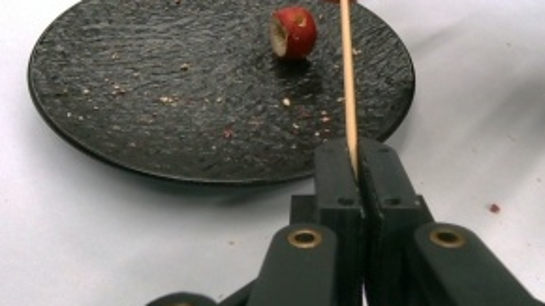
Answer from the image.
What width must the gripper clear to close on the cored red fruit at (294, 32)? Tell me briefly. Around 27 mm, I'd say.
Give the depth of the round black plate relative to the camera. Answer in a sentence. Its depth is about 218 mm.
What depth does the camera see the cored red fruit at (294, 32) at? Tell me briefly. 235 mm.
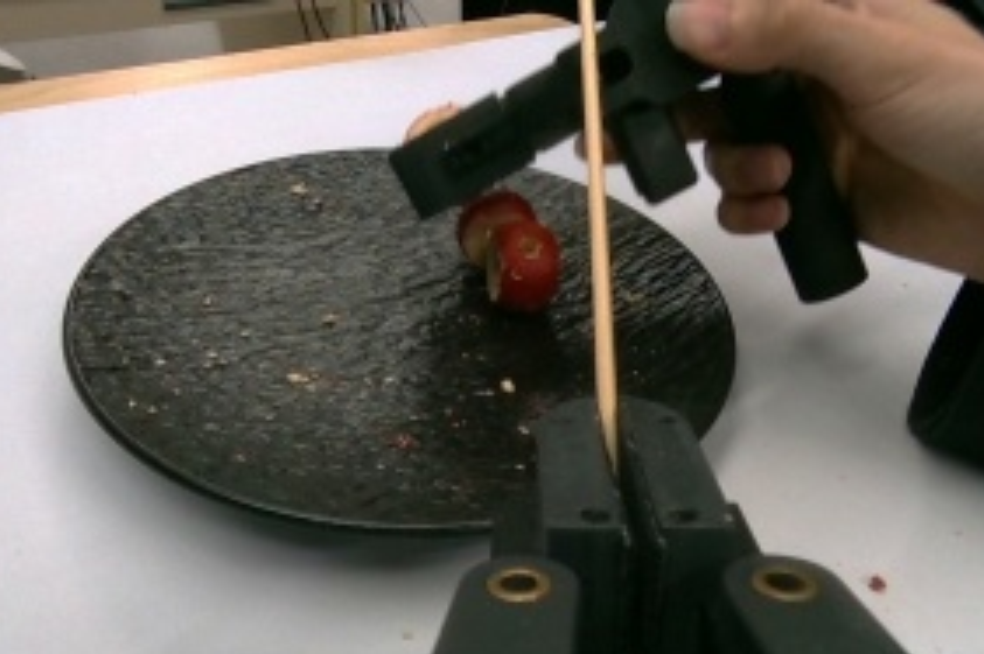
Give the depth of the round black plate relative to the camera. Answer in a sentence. Its depth is about 231 mm.
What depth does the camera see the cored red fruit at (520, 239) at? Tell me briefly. 251 mm.
